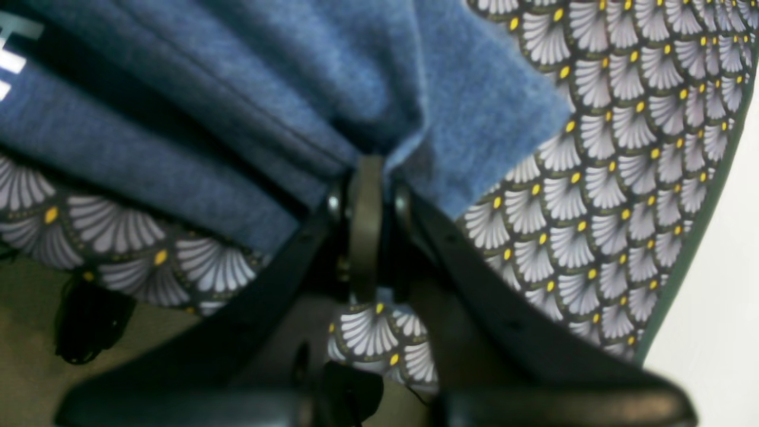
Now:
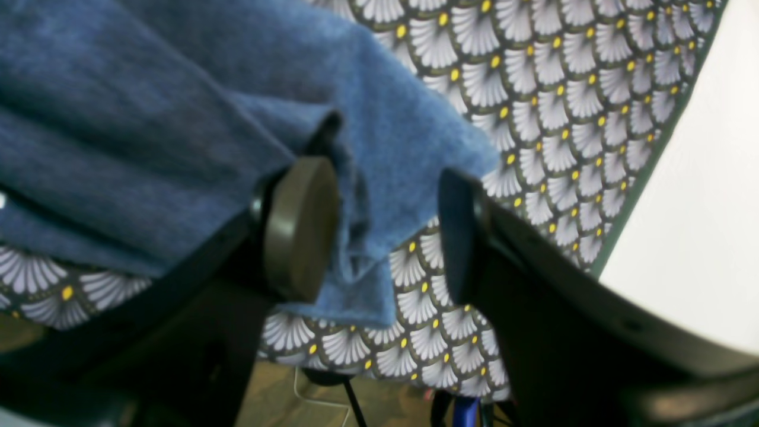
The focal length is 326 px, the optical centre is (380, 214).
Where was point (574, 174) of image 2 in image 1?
[639, 157]
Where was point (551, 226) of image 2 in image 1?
[614, 216]
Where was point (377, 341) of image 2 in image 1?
[407, 332]
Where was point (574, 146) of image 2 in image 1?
[639, 124]
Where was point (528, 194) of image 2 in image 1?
[587, 173]
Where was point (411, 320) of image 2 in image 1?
hidden
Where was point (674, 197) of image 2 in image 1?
[753, 201]
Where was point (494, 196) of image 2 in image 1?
[548, 170]
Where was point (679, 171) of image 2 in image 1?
[757, 171]
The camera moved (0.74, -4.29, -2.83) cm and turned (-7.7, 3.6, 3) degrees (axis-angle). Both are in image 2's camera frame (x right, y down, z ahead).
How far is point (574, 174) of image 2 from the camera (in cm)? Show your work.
In image 1: (639, 157)
Lens distortion: small
Without the rotation = (639, 157) rotated by (7.7, -3.6, -3) degrees = (611, 101)
Shift in y = 101 - 174 = -73 px
Pixels from centre = 101 - 214 = -113 px
Depth = (focal length * move down - pixels from centre * move ahead) / shift = (326 * (-4.29) - (-113) * (-2.83)) / (-73) = (-1398.54 - 319.79) / (-73) = -1718.33 / (-73) = 23.5 cm
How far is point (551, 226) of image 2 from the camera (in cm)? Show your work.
In image 1: (614, 216)
Lens distortion: small
Without the rotation = (614, 216) rotated by (7.7, -3.6, -3) degrees = (585, 161)
Shift in y = 161 - 226 = -65 px
Pixels from centre = 161 - 214 = -53 px
Depth = (focal length * move down - pixels from centre * move ahead) / shift = (326 * (-4.29) - (-53) * (-2.83)) / (-65) = (-1398.54 - 149.99) / (-65) = -1548.53 / (-65) = 23.8 cm
